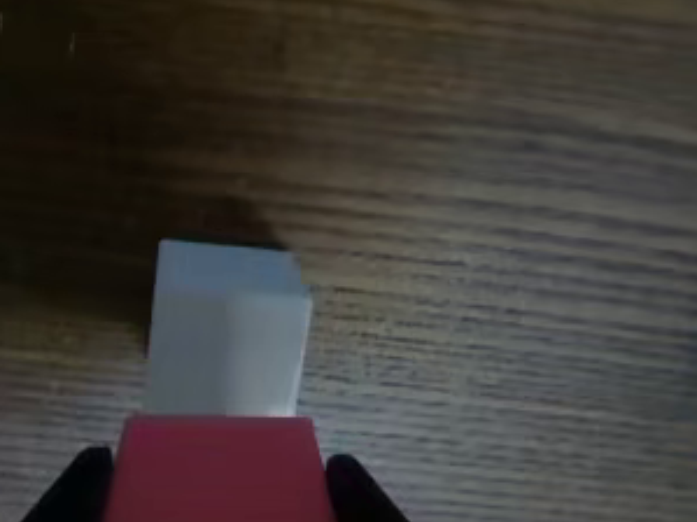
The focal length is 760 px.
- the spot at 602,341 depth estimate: 6.6 inches
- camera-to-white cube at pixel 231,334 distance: 4.8 inches
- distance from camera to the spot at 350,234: 5.9 inches
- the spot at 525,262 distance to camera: 6.3 inches
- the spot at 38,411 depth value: 5.8 inches
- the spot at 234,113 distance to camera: 5.4 inches
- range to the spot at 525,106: 5.9 inches
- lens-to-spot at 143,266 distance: 5.6 inches
